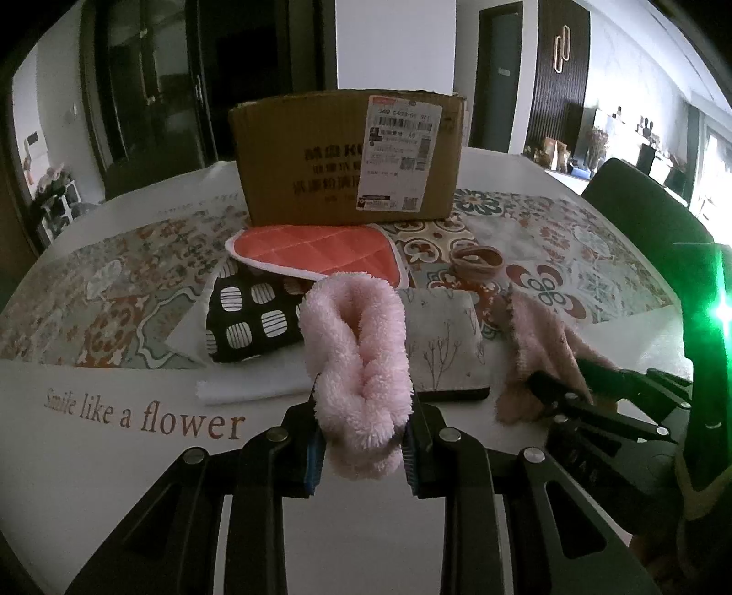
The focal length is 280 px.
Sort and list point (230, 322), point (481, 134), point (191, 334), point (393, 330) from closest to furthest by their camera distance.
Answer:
point (393, 330), point (230, 322), point (191, 334), point (481, 134)

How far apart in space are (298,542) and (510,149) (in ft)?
10.362

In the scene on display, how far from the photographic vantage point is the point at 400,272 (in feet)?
0.796

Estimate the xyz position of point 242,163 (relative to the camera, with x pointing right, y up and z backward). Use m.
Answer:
(-0.119, 0.146, -0.232)

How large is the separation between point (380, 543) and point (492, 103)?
3.738 meters

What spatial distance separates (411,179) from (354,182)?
0.203 ft

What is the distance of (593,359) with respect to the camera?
15.4 centimetres

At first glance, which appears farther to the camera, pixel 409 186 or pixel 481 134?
pixel 481 134

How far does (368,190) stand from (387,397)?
0.249 metres

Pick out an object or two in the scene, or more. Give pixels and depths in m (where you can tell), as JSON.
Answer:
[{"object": "grey printed pouch", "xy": [442, 348], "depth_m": 0.180}, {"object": "cardboard box", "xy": [348, 156], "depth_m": 0.249}, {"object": "black-and-white patterned cloth", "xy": [252, 316], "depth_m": 0.177}, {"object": "fluffy light-pink braided plush", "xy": [359, 362], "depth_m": 0.100}, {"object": "brown hair tie", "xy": [476, 261]}]

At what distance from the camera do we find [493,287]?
24.5cm

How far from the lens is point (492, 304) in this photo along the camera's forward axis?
9.06 inches

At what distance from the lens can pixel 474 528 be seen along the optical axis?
4.2 cm

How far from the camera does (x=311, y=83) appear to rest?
111.9cm

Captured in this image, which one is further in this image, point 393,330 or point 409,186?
point 409,186

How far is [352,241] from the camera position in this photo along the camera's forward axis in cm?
24.8

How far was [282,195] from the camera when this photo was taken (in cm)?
26.7

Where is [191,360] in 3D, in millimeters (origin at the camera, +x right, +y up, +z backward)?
(-136, -39, -192)
